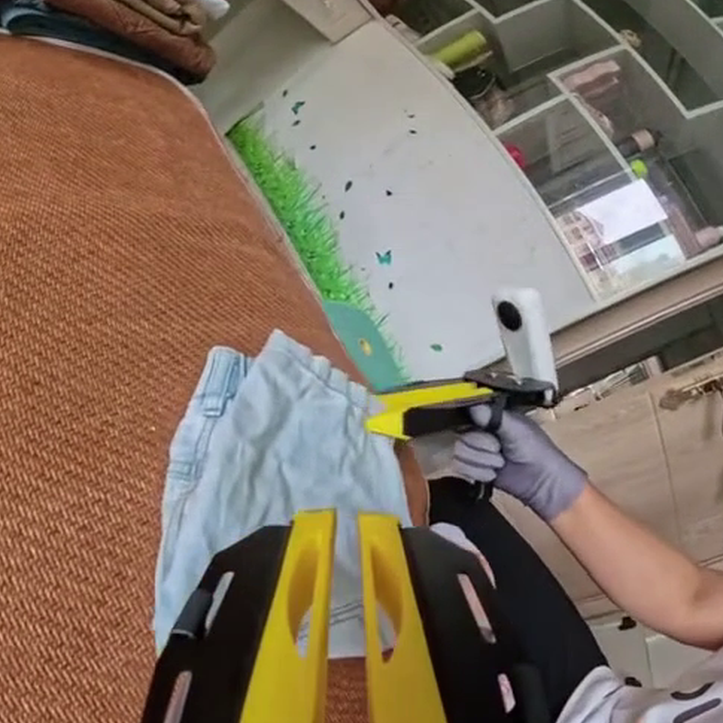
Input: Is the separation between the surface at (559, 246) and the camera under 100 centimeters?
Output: nope
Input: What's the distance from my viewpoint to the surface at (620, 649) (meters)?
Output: approx. 1.634 meters
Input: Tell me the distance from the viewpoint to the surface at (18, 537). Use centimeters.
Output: approx. 21.3 centimeters
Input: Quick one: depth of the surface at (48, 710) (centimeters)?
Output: approx. 15.2 centimeters
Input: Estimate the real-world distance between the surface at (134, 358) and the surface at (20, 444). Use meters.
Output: approx. 0.153 meters
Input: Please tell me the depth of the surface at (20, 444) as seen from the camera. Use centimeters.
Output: approx. 25.3 centimeters
